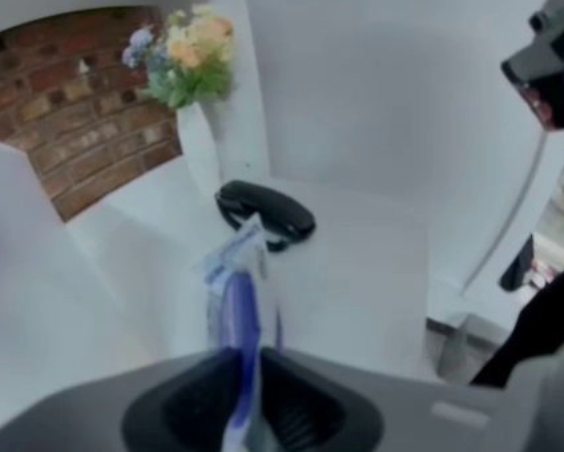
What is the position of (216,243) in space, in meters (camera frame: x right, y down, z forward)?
(-0.107, 0.028, 0.314)

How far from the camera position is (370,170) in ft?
1.378

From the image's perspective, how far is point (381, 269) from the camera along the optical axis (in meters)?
0.270

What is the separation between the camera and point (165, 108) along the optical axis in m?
0.493

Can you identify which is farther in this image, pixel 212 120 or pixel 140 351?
pixel 212 120

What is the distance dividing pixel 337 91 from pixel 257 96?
164 millimetres

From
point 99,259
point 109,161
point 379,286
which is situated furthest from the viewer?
point 109,161

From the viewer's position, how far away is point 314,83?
368 millimetres

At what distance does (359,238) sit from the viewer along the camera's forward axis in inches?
12.64

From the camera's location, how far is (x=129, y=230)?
1.175ft

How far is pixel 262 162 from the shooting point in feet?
1.630

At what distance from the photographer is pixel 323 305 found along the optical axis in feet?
0.738

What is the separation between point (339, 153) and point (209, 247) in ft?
1.087

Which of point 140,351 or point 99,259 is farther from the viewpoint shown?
point 99,259

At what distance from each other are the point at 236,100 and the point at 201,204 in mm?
256

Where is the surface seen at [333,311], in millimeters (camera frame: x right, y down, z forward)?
(61, 97, 218)

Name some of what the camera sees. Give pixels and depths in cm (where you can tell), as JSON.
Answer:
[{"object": "packet", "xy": [241, 309]}, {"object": "brick wall", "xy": [44, 109]}, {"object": "white vase", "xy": [201, 148], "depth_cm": 41.5}, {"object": "flowers", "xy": [180, 49]}]

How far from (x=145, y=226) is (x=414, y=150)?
0.563 metres
